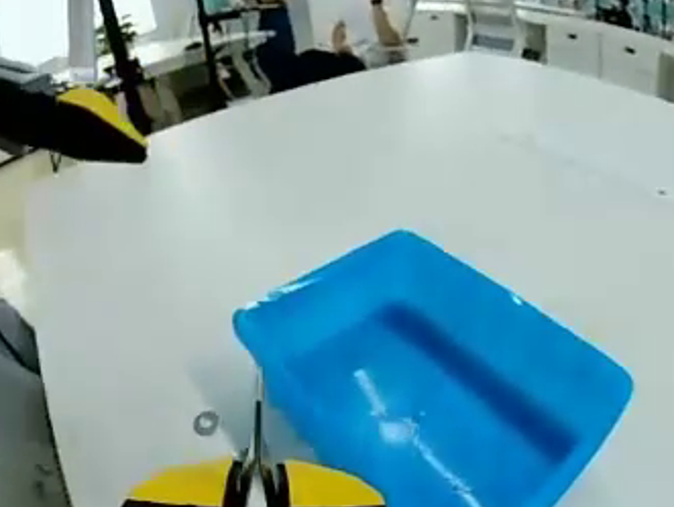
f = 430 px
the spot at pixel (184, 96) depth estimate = 258.7 centimetres
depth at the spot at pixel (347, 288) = 25.1 centimetres
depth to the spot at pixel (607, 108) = 64.1 centimetres
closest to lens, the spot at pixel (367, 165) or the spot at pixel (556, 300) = the spot at pixel (556, 300)
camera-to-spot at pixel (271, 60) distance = 224.8 centimetres
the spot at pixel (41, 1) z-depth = 269.8 centimetres
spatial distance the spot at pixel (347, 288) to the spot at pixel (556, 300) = 15.5 centimetres
